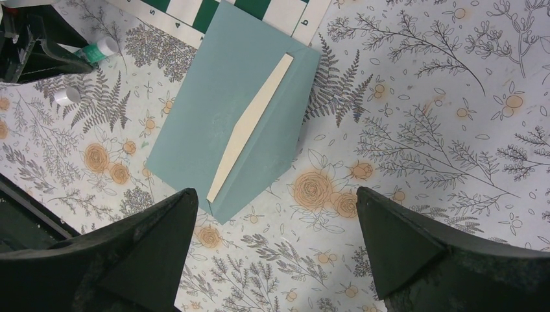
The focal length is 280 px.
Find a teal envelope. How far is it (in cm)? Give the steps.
Location: (245, 47)
Edges: (179, 92), (295, 146)
Size in the image = sqrt((295 - 179)**2 + (146 - 92)**2) = 128 px
Actual size ~ 15.2 cm
Depth = focal length * actual size / size in the image = 280 * 15.2 / 128 = 33.2 cm
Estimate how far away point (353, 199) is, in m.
0.296
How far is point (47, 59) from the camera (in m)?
0.295
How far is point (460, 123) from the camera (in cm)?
26.4
